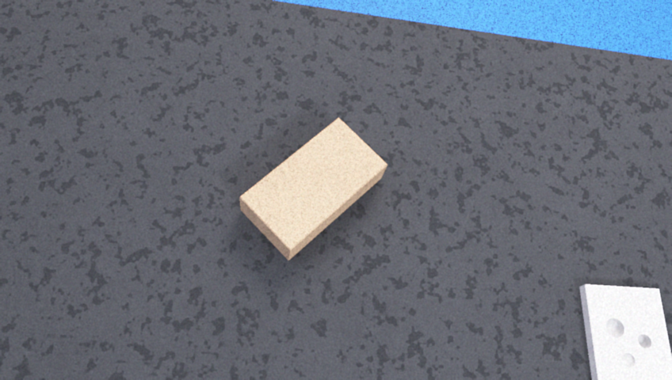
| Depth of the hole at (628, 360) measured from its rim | 0.3 cm |
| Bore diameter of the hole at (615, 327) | 1.6 cm |
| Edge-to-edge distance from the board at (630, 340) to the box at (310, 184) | 18.6 cm |
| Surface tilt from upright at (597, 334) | 90 degrees |
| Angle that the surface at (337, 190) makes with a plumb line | 90 degrees |
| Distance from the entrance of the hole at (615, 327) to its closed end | 0.6 cm |
